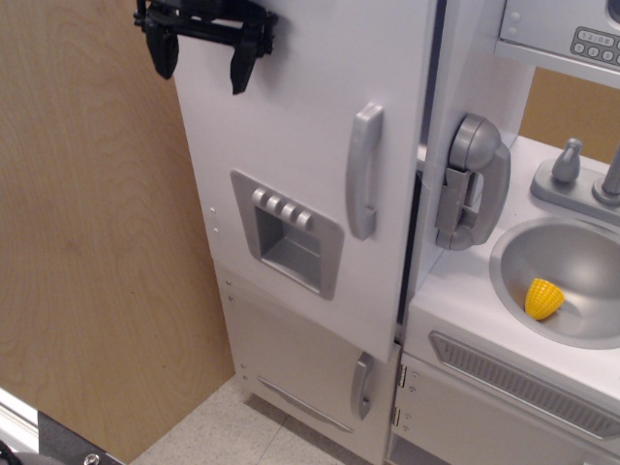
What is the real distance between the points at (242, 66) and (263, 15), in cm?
4.0
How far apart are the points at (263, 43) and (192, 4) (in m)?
0.056
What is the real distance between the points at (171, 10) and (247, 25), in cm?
5.9
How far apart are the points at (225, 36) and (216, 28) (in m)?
0.009
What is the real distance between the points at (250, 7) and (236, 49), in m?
0.031
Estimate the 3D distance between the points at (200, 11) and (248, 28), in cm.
3.6
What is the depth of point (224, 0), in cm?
40.7
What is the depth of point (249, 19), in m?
0.408
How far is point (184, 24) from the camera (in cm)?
42.4
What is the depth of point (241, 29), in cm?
43.0
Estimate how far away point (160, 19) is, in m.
0.421
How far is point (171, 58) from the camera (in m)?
0.456
